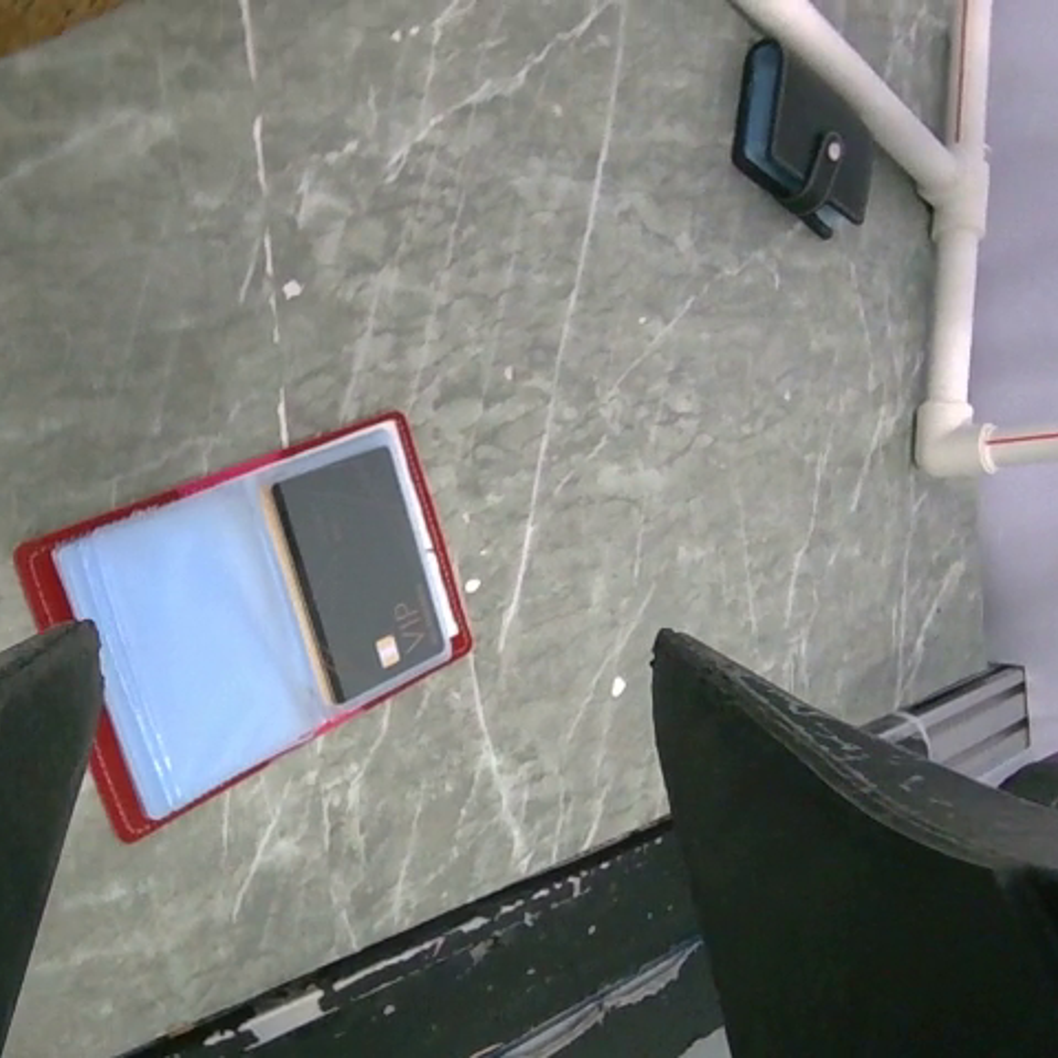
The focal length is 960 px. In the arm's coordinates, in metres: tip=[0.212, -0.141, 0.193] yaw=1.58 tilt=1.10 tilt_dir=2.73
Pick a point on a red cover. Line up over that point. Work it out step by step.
Red cover: at (40, 583)
Where the gripper would land: (21, 620)
Error right in the image ≈ 0.003 m
Error up in the image ≈ 0.011 m
Image right, in the arm's axes = (cos(yaw), sin(yaw)) = (cos(1.58), sin(1.58)) = (-0.009, 1.000)
Image up, in the arm's axes = (-sin(yaw), cos(yaw)) = (-1.000, -0.009)
Move = error right × image right + error up × image up = 0.003 × (-0.009, 1.000) + 0.011 × (-1.000, -0.009) = (-0.011, 0.003) m
New position = tip + move = (0.212, -0.141) + (-0.011, 0.003) = (0.201, -0.138) m
Distance to move = √((-0.011)² + 0.003²) = 0.011 m
Already lined up (within 0.02 m)? 0.011 < 0.02, so yes
